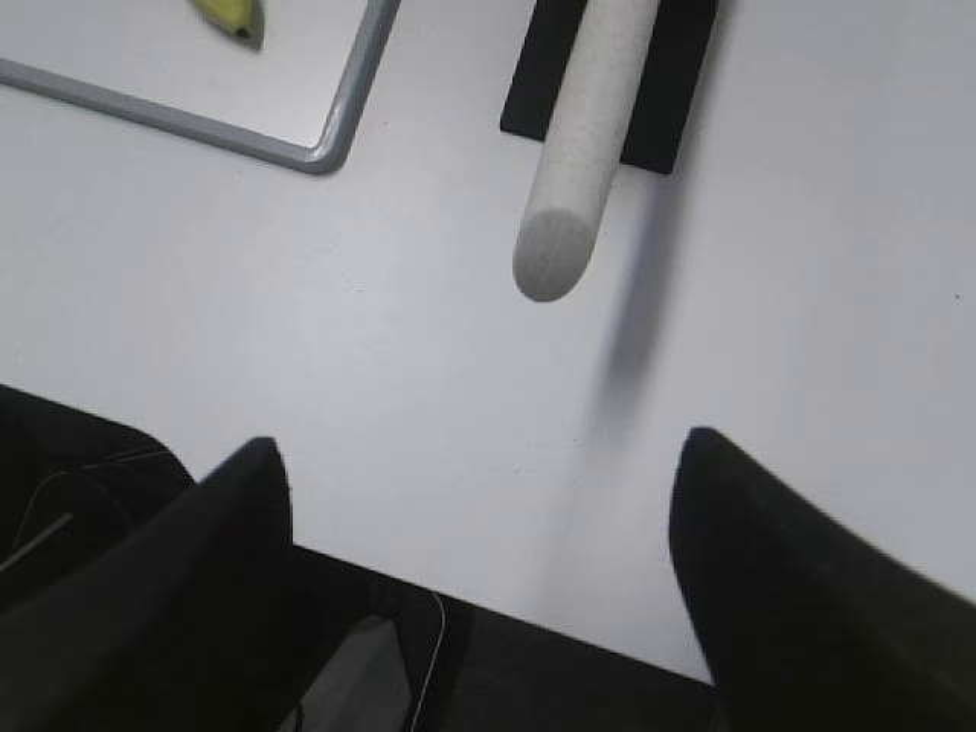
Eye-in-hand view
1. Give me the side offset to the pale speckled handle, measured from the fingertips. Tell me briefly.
About 0.029 m right.
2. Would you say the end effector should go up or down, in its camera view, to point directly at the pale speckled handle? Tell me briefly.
Up in the wrist-cam view.
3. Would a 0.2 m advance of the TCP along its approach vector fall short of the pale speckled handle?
Nope
